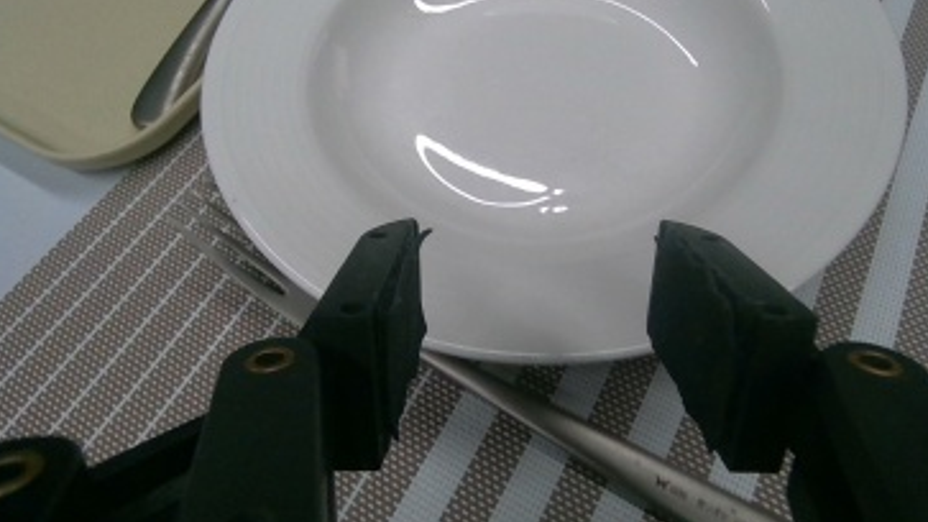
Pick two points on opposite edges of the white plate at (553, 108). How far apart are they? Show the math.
Actual span ≈ 19.0 cm
Edges: (208, 153), (896, 153)
Apparent span = 896 - 208 = 688 px
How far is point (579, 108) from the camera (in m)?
0.198
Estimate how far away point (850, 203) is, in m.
0.142
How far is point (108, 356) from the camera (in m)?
0.171
